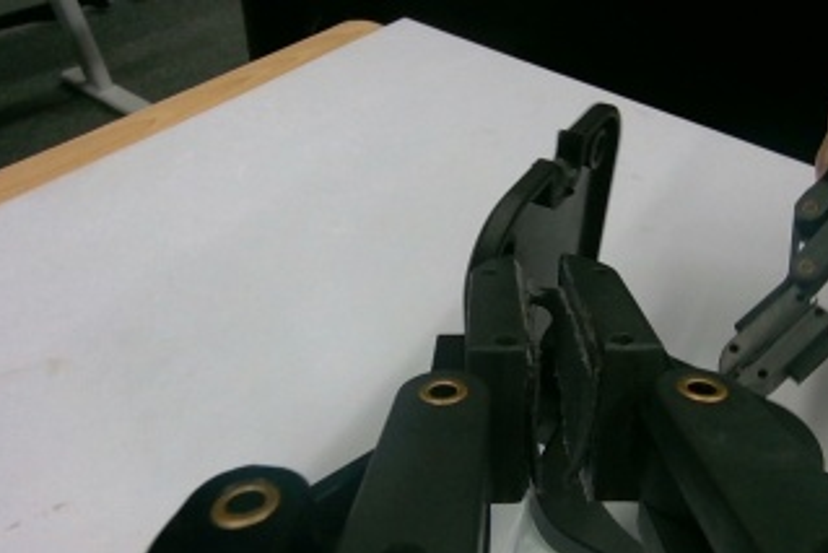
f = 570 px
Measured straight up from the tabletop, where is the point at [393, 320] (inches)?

Approx. 0.0 in.

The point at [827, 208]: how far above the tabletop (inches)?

Approx. 4.7 in.

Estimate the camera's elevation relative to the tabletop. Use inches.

Approx. 8.9 in.

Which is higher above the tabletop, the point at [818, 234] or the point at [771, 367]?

The point at [818, 234].

